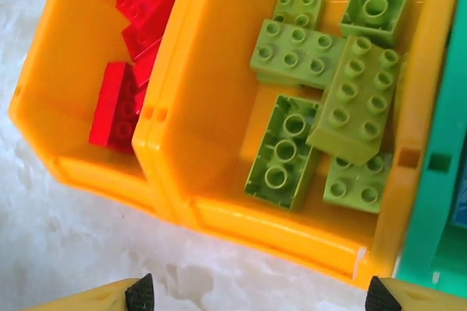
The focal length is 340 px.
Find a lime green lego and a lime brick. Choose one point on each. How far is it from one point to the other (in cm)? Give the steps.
Lime green lego: pixel (347, 129), depth ≈ 15.8 cm
Lime brick: pixel (378, 9), depth ≈ 19.3 cm
Gap in the image plane ≈ 7.8 cm
Depth gap = 19.3 - 15.8 = 3.5 cm
Total distance = √(gap in the image plane² + depth gap²) = √(7.8² + 3.5²) = 8.5 cm
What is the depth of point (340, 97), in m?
0.16
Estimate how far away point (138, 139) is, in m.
0.17
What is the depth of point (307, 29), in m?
0.20
